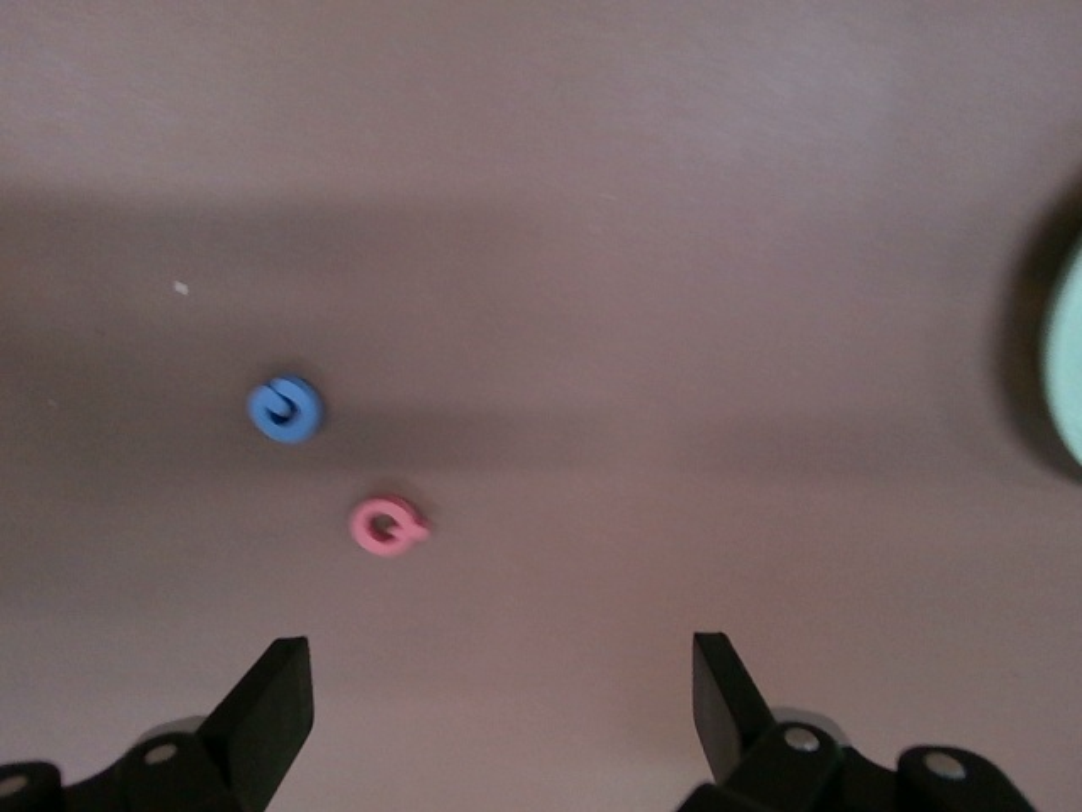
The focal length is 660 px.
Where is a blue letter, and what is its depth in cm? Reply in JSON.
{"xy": [284, 410], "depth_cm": 31.7}
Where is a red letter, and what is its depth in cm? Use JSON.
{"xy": [387, 526], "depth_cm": 34.7}
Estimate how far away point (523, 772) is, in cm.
41.2
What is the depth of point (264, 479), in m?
0.339
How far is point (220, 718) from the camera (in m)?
0.115
